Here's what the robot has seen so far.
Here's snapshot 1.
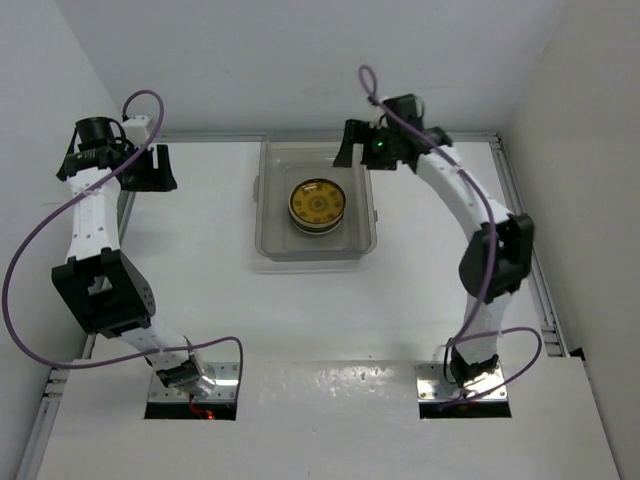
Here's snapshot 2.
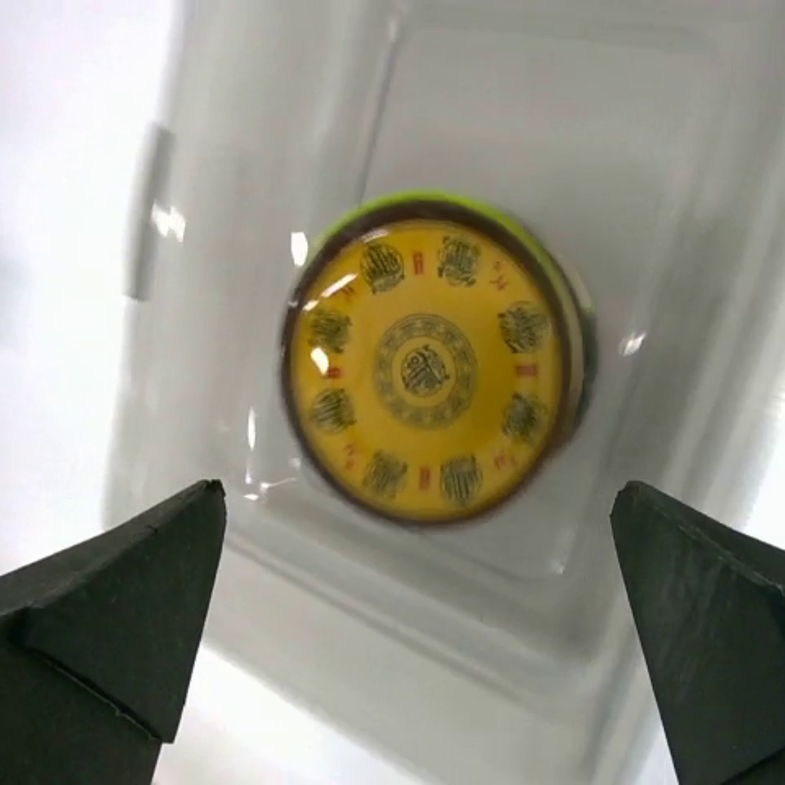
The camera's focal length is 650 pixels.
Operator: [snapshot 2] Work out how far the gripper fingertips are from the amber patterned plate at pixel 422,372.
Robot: 6.5 in
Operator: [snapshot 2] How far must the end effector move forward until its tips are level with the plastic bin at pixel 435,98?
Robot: 11.4 in
